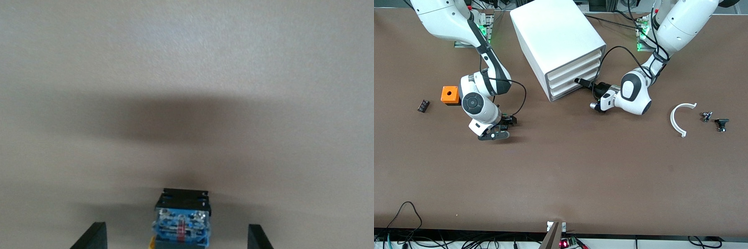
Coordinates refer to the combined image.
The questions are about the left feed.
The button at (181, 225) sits 2cm from the gripper's fingertips.
